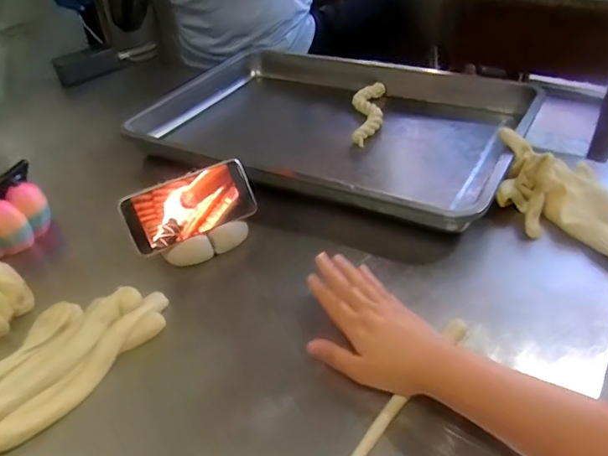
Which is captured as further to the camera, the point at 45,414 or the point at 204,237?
the point at 204,237

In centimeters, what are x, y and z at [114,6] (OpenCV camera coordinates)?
(-53.5, -62.7, 150.6)

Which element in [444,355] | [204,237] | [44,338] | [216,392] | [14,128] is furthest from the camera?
[14,128]

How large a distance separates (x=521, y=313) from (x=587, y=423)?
23.7cm

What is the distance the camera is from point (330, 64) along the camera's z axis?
39.95 inches

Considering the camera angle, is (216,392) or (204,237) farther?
(204,237)

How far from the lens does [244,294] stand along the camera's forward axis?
0.561 metres

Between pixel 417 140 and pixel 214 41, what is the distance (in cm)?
74.3

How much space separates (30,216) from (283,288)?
368 mm

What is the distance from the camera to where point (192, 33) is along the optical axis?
1.360 m

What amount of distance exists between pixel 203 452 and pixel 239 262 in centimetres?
26.6

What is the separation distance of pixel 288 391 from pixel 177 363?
0.369ft

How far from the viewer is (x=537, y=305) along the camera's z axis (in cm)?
58.2

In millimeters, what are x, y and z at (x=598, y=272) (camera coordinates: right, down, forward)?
(328, 49, 571)

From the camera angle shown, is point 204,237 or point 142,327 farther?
point 204,237

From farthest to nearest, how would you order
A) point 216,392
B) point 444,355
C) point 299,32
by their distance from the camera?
point 299,32, point 216,392, point 444,355

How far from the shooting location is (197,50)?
137.4 cm

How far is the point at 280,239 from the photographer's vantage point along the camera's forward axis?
2.229ft

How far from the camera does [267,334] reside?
517mm

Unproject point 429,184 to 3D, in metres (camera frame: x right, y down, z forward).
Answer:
(0.176, -0.060, 0.727)

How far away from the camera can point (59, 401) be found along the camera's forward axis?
0.484m

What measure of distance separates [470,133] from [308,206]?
30.7 centimetres

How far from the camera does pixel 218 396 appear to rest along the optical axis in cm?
47.7
